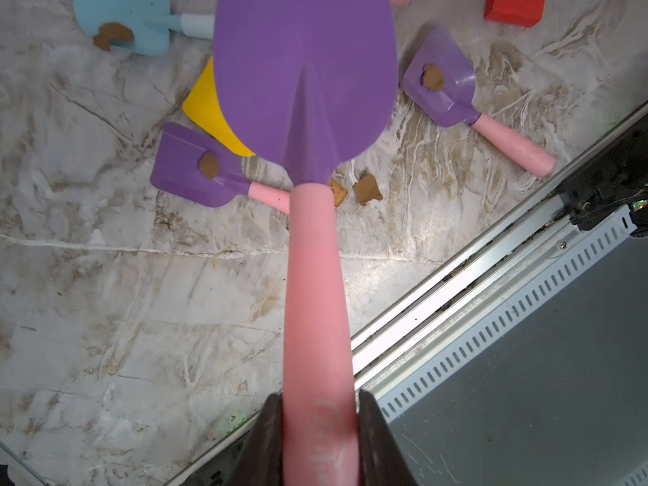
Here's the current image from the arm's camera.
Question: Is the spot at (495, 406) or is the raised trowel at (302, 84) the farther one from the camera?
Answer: the spot at (495, 406)

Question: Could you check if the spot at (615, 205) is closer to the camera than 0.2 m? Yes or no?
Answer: no

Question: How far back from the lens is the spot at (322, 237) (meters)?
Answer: 0.091 m

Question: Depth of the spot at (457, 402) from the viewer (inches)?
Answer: 14.9 in

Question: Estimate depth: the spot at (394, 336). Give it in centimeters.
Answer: 35.9 cm

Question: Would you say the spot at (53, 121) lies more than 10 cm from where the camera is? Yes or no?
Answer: yes

